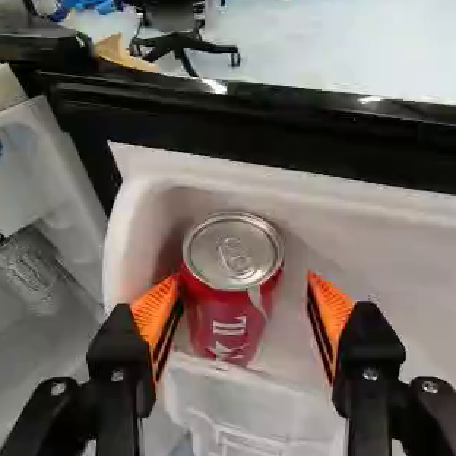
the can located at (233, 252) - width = 1.9in
